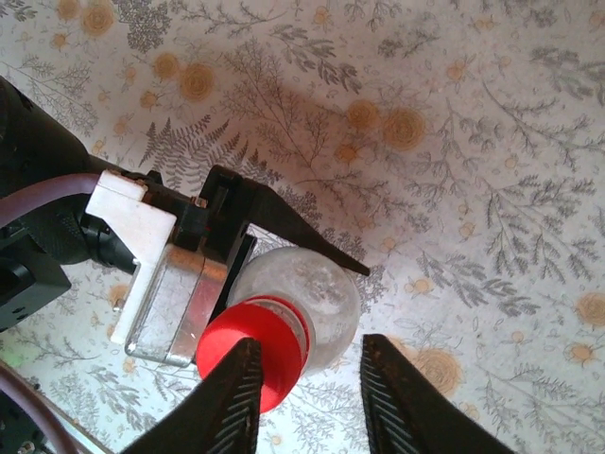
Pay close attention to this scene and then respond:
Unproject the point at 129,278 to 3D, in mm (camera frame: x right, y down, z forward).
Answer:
(-186, 51, 390)

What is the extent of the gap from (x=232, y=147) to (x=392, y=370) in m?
0.330

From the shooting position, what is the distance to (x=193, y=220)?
136 mm

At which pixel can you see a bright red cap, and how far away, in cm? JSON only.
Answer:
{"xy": [275, 344], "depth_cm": 10.0}

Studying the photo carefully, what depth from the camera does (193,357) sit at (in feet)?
0.435

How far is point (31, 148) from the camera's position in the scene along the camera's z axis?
14.8 cm

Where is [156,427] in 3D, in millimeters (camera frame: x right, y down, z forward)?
(-22, 29, 54)

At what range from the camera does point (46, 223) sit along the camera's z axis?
0.159 metres

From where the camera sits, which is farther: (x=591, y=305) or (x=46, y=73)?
(x=46, y=73)

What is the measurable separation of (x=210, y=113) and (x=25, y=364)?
355mm

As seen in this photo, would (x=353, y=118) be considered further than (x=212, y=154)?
No

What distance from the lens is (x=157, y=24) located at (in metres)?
0.390

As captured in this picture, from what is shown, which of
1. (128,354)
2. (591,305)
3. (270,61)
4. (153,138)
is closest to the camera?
(128,354)

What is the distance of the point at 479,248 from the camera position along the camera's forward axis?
0.319 meters

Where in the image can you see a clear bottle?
[326, 298]

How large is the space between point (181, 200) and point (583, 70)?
34.8cm

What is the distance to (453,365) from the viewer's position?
32.1cm

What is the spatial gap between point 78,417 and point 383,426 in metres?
0.448

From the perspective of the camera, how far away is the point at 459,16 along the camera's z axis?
0.326 meters
